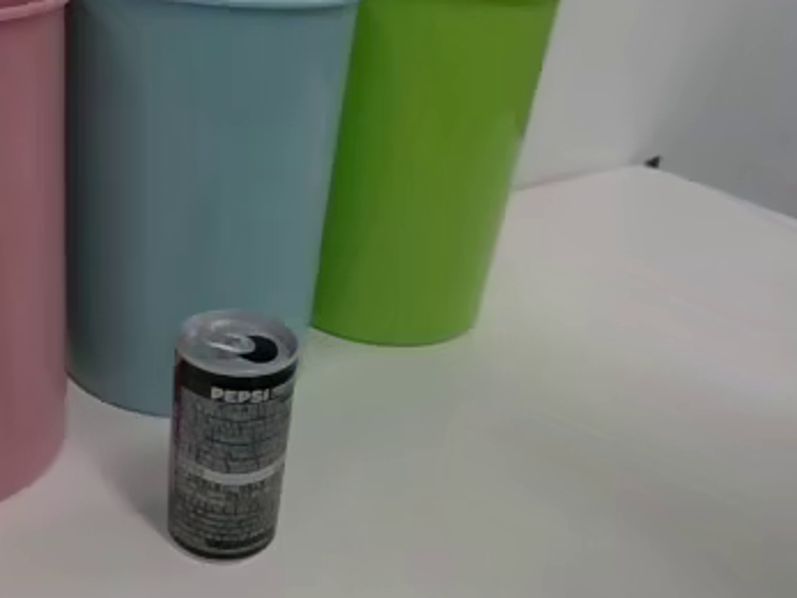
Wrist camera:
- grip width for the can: 5 centimeters
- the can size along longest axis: 11 centimeters
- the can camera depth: 37 centimeters
